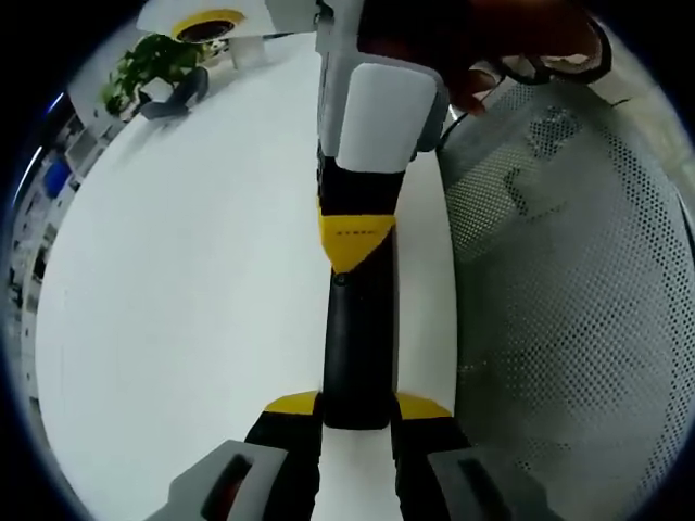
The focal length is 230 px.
Camera distance of the black remote control located at (356, 354)? I'd say 125 millimeters.
Camera distance of the white desk located at (185, 283)? I'd say 149 millimeters.
Camera distance of the spot at pixel (212, 255)? I'd say 157 millimeters.
Camera distance of the spot at pixel (212, 307)? I'd say 143 millimeters.
Camera distance of the spot at pixel (235, 245)? I'd say 160 millimeters.
